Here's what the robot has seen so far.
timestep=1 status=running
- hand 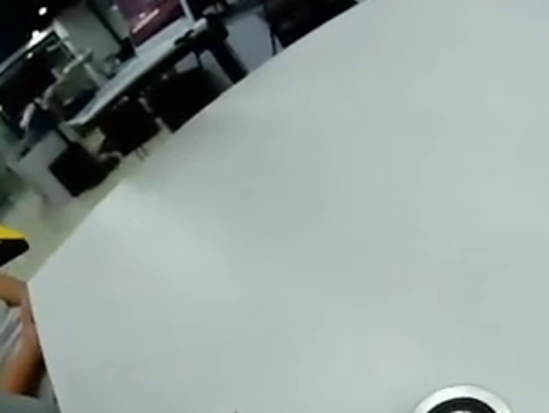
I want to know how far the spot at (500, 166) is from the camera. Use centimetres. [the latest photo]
Approximately 21.0 cm.
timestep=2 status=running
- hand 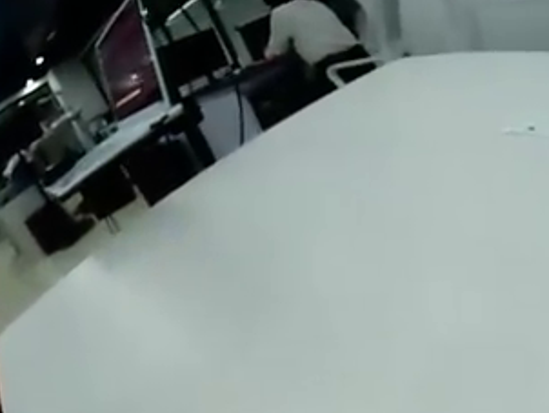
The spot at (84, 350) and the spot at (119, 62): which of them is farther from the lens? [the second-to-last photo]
The spot at (119, 62) is farther.
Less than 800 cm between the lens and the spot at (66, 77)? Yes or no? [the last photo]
Yes
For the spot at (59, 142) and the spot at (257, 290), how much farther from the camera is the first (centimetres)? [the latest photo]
It's 316.5 cm farther away.
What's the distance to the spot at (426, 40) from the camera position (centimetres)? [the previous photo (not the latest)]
Estimated at 42.2 cm.
